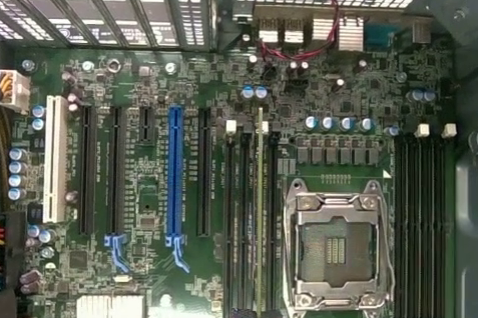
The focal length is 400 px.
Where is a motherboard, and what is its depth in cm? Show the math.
Position in the image: (193, 188)
Edge pixels: (29, 222), (453, 211)
Size in the image = sqrt((453 - 29)**2 + (222 - 211)**2) = 424 px
True size ~ 30.7 cm
Distance from the camera = focal length * true size / size in the image = 400 * 30.7 / 424 = 29.0 cm
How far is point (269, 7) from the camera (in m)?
0.26
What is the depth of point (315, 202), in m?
0.28
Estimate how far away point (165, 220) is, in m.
0.28
